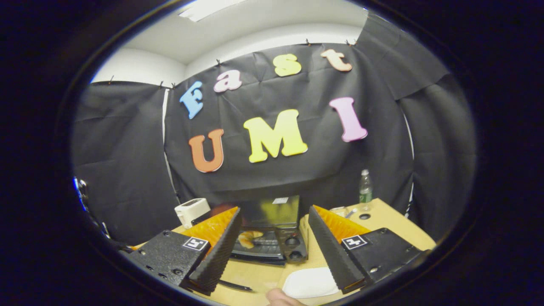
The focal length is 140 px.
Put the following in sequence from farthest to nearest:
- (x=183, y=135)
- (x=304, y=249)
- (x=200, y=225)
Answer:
(x=183, y=135), (x=304, y=249), (x=200, y=225)

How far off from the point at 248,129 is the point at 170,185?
824 mm

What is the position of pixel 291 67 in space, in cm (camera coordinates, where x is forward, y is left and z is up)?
(74.4, -12.5, 68.8)

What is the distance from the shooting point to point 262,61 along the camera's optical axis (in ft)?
2.54

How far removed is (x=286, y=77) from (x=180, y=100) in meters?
0.86

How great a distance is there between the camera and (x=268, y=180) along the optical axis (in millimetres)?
744

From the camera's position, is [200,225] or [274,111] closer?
[200,225]

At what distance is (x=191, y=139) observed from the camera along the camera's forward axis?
805mm

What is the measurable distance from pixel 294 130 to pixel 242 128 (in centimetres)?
30.2

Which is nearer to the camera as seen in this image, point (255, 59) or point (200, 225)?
point (200, 225)

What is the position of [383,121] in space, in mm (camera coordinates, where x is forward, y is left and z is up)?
(621, -691, 247)

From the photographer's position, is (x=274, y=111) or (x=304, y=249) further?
(x=274, y=111)

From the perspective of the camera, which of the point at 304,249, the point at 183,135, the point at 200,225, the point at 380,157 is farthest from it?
the point at 183,135

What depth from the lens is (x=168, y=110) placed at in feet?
2.83

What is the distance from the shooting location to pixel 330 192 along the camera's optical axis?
0.70m

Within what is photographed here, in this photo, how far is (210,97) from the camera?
2.705ft

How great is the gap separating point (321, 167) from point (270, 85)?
25.40 inches

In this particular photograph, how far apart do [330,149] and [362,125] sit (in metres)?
0.28

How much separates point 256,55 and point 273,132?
74.7 centimetres

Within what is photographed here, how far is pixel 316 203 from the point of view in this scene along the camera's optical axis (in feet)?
2.33

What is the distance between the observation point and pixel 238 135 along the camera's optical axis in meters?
0.78

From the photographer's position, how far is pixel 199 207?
2.344ft

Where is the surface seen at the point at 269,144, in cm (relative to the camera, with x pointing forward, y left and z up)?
(75.5, 2.1, 7.4)
